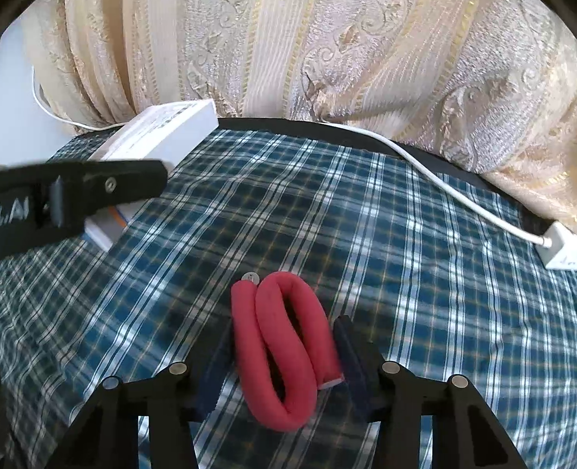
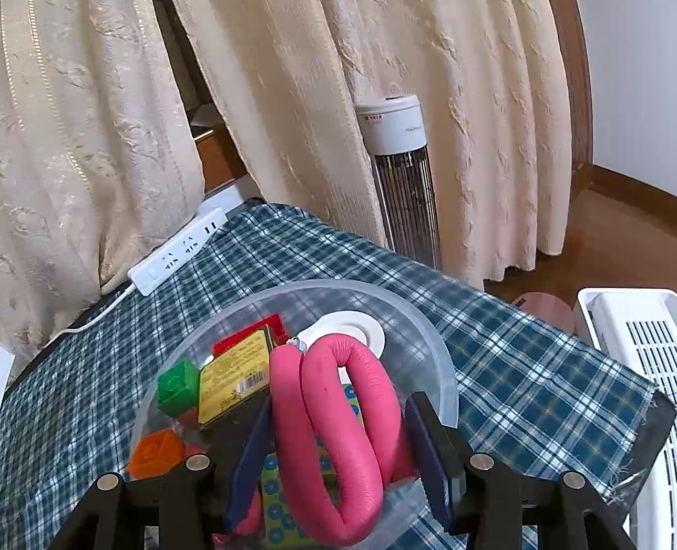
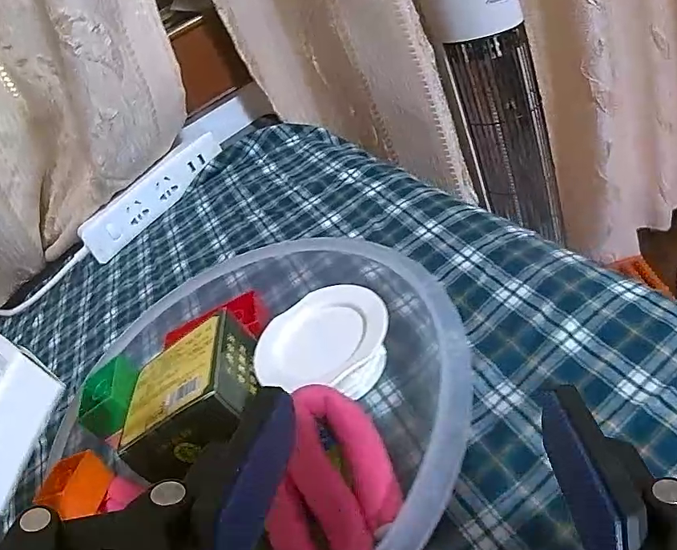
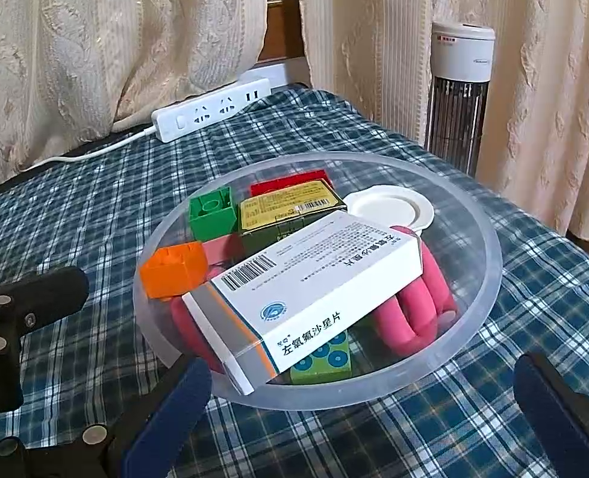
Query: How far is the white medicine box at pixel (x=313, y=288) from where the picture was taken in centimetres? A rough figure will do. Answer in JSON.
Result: {"result_cm": 15}
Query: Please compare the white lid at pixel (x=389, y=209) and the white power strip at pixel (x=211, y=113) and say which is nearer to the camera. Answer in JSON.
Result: {"result": "white lid"}
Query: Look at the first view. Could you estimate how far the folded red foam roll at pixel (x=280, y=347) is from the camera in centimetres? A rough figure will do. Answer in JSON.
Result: {"result_cm": 9}
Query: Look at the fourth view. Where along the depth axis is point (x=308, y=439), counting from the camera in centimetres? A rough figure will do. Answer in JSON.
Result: {"result_cm": 15}
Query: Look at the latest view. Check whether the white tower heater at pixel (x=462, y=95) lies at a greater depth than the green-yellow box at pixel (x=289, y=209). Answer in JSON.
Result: {"result": true}
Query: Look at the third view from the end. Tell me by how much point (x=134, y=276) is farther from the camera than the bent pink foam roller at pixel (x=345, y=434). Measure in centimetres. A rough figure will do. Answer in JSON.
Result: {"result_cm": 32}
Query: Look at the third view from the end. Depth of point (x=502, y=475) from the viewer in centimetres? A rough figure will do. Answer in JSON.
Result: {"result_cm": 6}
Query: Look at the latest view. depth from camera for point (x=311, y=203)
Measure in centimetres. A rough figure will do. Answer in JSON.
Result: {"result_cm": 23}
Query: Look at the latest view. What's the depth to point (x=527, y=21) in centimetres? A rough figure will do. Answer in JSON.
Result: {"result_cm": 58}
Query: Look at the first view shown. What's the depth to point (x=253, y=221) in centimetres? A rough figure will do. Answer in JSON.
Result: {"result_cm": 18}
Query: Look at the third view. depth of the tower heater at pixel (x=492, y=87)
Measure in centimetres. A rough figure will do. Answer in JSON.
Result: {"result_cm": 57}
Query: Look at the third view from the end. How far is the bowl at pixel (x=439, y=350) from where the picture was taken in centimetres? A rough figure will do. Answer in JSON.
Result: {"result_cm": 18}
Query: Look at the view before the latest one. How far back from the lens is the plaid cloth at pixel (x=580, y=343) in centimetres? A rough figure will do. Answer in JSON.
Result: {"result_cm": 18}
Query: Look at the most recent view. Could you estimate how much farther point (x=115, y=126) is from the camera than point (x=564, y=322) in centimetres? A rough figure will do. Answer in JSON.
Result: {"result_cm": 36}
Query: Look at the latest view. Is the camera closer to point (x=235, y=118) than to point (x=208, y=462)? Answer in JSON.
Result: {"result": false}
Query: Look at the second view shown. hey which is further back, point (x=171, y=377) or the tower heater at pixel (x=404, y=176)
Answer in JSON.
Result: {"result": "tower heater at pixel (x=404, y=176)"}
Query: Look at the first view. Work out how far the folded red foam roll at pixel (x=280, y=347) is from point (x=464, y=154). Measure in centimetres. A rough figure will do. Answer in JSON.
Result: {"result_cm": 26}
